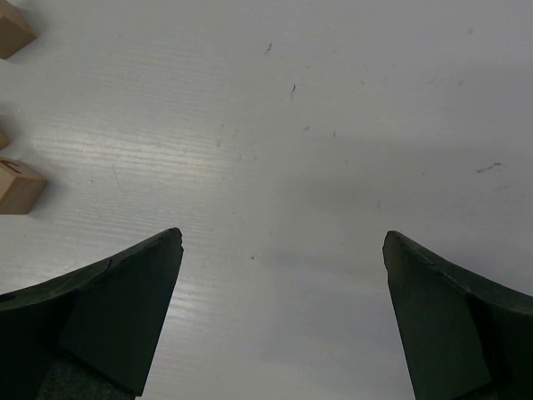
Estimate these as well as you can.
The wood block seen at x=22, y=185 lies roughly 19 cm from the fingertips.
